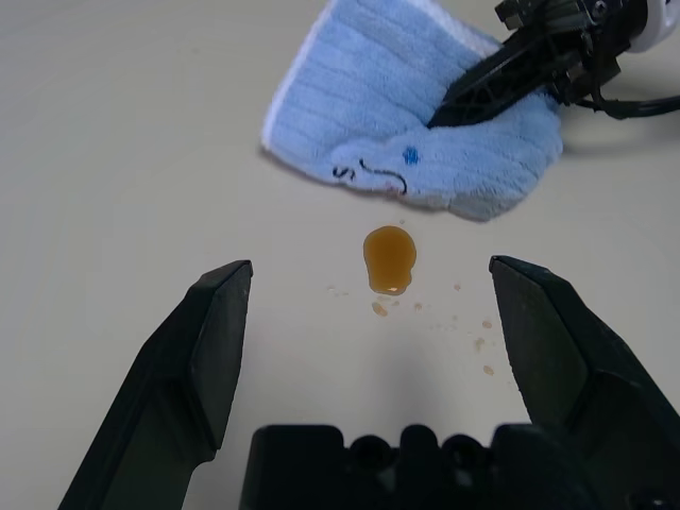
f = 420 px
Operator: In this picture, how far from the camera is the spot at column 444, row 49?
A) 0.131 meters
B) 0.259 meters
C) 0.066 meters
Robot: B) 0.259 meters
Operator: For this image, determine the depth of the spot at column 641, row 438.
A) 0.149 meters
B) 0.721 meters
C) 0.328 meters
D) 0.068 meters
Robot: D) 0.068 meters
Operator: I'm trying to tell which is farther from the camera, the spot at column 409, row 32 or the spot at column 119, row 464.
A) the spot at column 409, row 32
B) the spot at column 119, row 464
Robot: A) the spot at column 409, row 32
